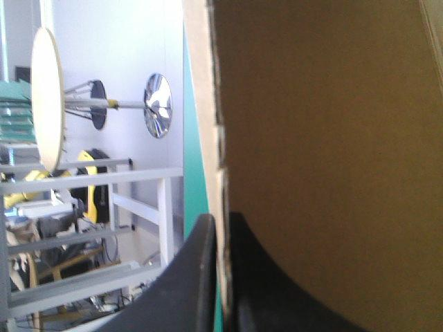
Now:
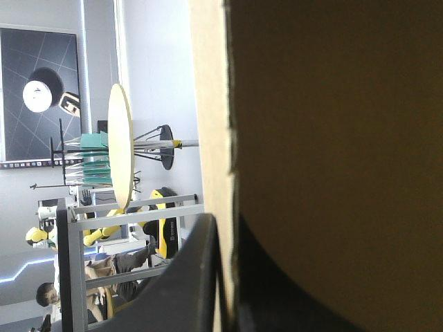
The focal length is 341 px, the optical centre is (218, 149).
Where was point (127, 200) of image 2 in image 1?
[55, 162]
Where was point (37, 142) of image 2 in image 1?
out of view
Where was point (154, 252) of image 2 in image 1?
[81, 216]
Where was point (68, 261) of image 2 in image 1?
out of view
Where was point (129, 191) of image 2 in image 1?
[57, 152]
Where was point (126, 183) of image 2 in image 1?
[54, 144]
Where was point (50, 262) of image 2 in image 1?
out of view
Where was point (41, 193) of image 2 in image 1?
out of view
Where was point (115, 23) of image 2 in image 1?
out of view
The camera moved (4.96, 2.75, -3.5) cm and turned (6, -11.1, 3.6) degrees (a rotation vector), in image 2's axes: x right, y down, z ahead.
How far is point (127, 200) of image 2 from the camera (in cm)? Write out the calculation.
In image 1: (55, 162)
Lens distortion: small
Corrected for the turn = (55, 162) rotated by (-6, 11.1, -3.6) degrees = (131, 204)
Shift in x = 131 - 127 = 4 px, too small to triangulate
Depth ~ 259.0 cm
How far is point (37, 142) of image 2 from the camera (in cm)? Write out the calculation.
In image 1: out of view, so can't triangulate
Depth ~ 525.7 cm
